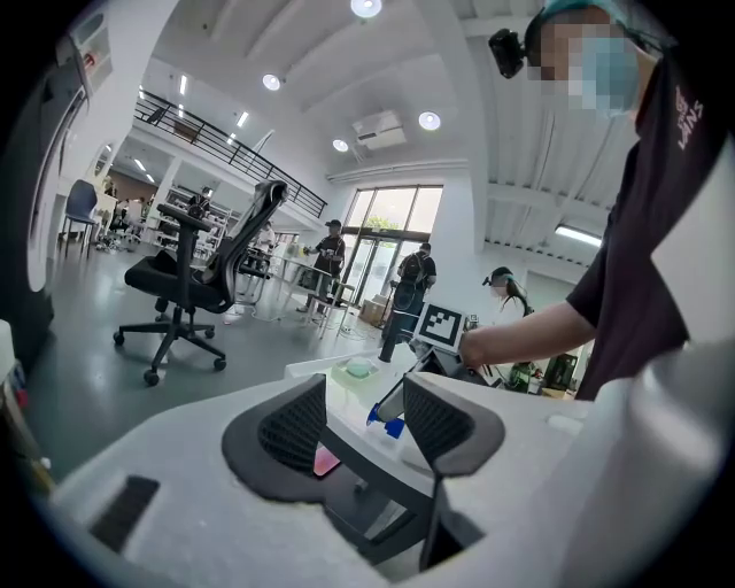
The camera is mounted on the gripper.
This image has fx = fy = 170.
> Camera distance of pixel column 488, row 231?
3.04 meters
> What's the camera's distance to pixel column 466, row 350?
0.23 meters
> What is the depth value of pixel column 343, row 222?
6.02 meters
> How far do you reckon pixel column 281, row 323 is from pixel column 520, row 250?
4.67 meters
> What is the depth value of pixel column 480, row 331?
0.24 meters
> Say how much deeper pixel column 345, row 152 sits than pixel column 281, row 323.
3.51 meters
